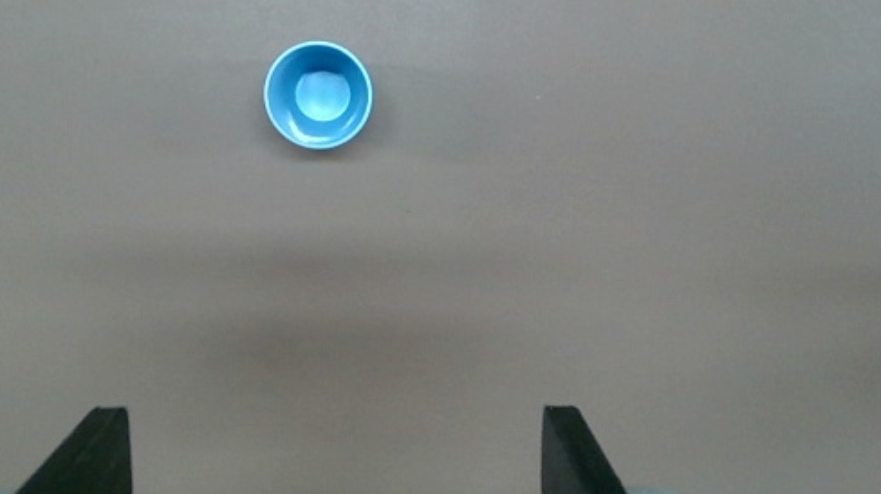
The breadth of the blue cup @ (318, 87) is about 89 mm.
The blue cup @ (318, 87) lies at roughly 610 mm from the camera.
